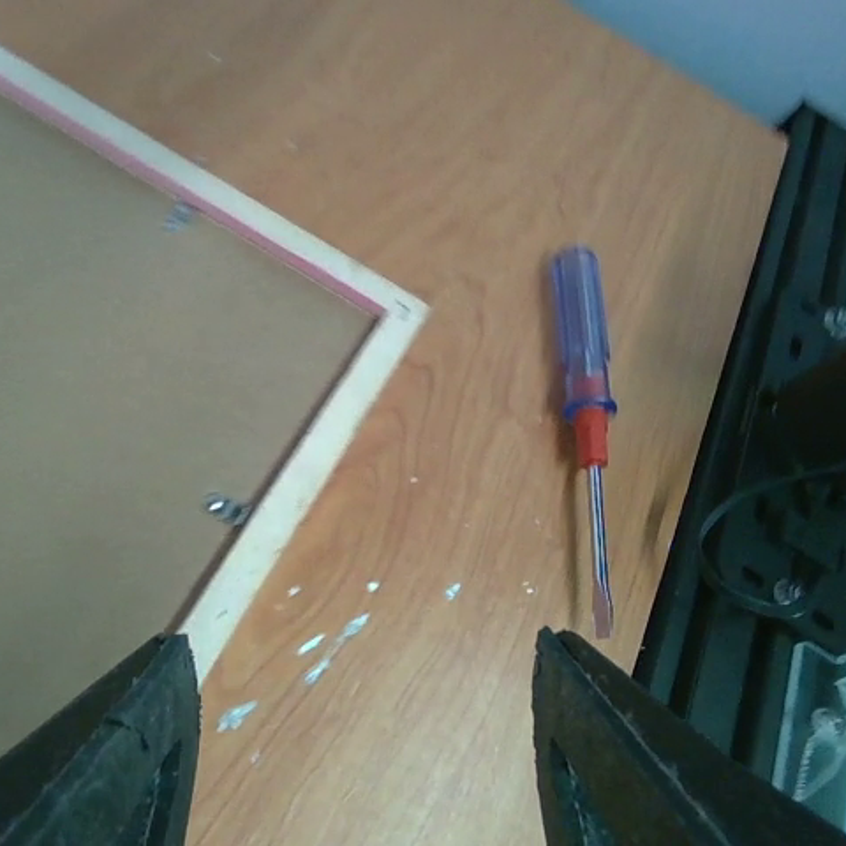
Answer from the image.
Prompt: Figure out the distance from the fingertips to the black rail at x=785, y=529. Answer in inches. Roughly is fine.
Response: 11

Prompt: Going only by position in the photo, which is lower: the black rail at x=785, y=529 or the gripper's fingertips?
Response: The gripper's fingertips.

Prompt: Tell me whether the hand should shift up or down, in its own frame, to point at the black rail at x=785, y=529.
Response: down

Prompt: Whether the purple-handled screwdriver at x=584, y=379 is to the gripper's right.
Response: Yes.

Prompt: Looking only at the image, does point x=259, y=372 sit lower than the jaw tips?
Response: No.

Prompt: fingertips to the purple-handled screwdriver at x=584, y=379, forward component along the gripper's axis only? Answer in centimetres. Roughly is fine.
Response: 22

